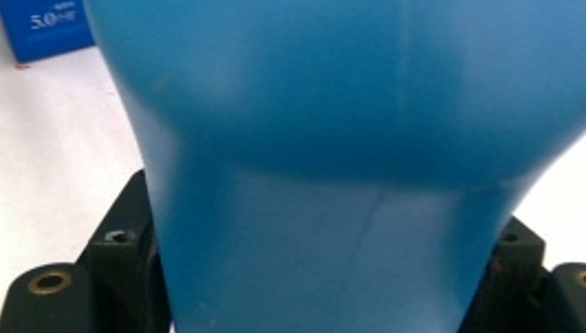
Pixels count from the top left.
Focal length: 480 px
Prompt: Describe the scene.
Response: A large, smooth blue object that narrows toward the bottom fills most of the view, with black gripper parts on both sides of it. Behind it is a pale surface, and part of a darker blue item with white printing shows in the top left corner.

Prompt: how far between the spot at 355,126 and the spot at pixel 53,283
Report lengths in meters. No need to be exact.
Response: 0.05 metres.

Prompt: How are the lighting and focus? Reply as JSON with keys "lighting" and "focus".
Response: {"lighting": "bright", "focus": "soft"}

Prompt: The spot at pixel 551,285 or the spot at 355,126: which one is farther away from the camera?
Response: The spot at pixel 551,285.

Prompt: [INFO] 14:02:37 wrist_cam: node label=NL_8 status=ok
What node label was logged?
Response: NL_8

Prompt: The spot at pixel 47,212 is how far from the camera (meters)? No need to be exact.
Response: 0.25 metres.

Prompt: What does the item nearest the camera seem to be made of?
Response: It seems to be made of smooth plastic.

